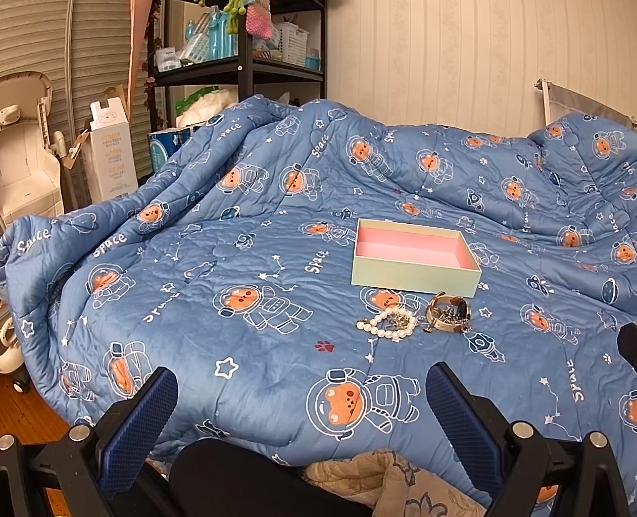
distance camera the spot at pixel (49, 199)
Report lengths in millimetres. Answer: I'd estimate 947 millimetres.
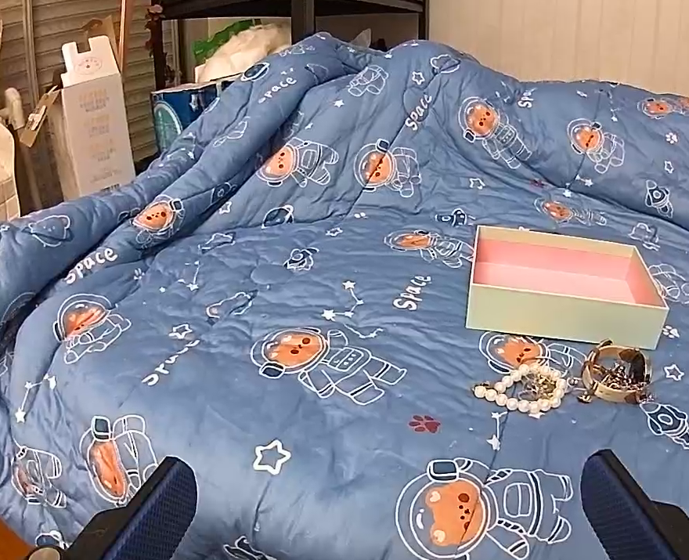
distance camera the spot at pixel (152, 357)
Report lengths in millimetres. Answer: I'd estimate 410 millimetres.
